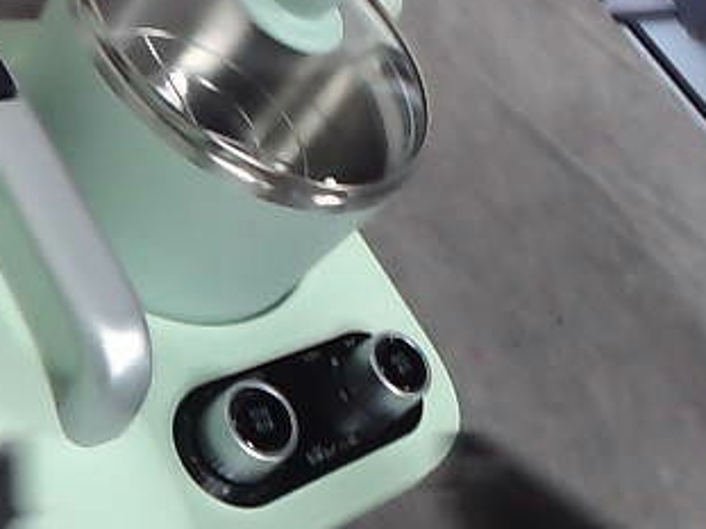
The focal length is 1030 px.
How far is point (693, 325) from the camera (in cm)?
71.1
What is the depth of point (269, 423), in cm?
37.7
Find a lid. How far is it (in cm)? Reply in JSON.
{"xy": [237, 28], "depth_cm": 39.9}
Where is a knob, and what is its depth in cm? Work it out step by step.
Pixel: (248, 423)
Endpoints: (211, 467), (283, 395)
Size in pixels = √((283 − 211)² + (467 − 395)²) = 102 px
Physical size ≈ 3.8 cm
Distance from the camera = focal length × physical size / size in pixels = 1030 × 3.8 / 102 = 38.4 cm
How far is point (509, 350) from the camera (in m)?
0.594
